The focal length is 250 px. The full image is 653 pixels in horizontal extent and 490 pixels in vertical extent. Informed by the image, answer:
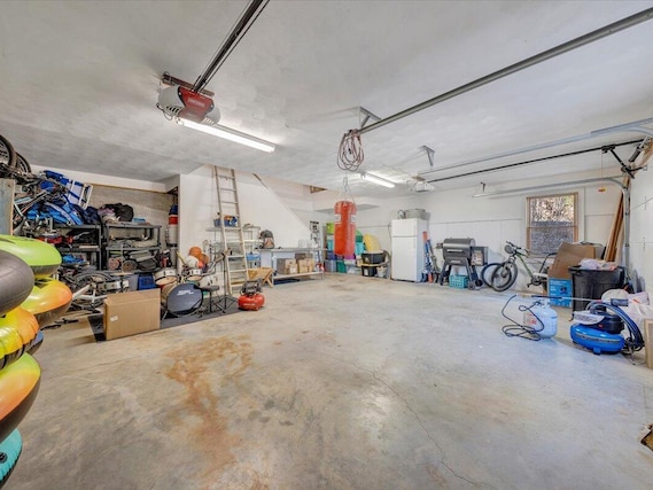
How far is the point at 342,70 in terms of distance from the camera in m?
2.18

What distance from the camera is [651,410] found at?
1686 millimetres

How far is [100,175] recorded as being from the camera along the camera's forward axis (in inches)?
218

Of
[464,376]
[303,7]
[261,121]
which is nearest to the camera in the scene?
[303,7]

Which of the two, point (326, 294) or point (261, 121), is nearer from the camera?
point (261, 121)

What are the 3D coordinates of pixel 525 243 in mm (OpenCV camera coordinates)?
(4687, -26, 5856)

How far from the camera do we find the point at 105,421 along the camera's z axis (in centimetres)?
171

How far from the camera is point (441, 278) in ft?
22.1

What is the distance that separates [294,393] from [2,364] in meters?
1.55

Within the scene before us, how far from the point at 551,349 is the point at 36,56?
18.1ft

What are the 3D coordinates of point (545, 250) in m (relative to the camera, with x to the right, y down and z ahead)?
(4.99, 0.13, 5.63)

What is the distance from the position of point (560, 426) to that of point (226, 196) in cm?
684

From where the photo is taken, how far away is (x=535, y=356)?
99.9 inches

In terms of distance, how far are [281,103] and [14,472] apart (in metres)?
3.22

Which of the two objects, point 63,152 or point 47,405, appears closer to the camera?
point 47,405

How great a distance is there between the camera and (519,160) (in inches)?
175

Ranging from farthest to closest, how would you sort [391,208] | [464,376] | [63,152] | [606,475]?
[391,208], [63,152], [464,376], [606,475]

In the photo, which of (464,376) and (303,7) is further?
(464,376)

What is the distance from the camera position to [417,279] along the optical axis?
7.14 m

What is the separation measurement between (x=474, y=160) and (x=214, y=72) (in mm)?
4194

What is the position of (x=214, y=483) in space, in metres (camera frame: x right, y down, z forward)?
(-0.55, 1.16, 1.26)

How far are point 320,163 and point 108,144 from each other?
3320mm

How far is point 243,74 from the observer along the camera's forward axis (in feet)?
7.47
